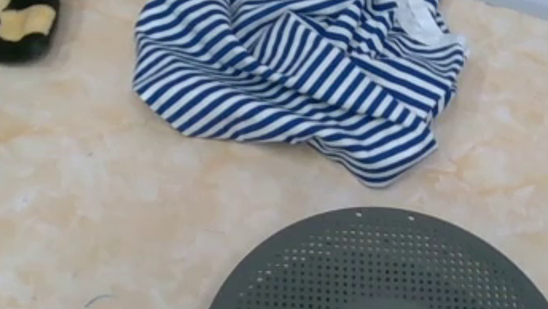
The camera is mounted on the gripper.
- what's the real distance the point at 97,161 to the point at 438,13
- Approx. 11.2 inches.
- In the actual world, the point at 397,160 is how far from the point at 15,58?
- Approx. 11.2 inches.
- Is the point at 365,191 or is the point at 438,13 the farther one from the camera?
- The point at 438,13.
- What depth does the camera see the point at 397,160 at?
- Approx. 18.2 inches.
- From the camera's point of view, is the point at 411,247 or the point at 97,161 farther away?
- The point at 97,161.
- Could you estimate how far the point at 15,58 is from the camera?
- Approx. 19.9 inches.
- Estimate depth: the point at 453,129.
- Approx. 20.2 inches.
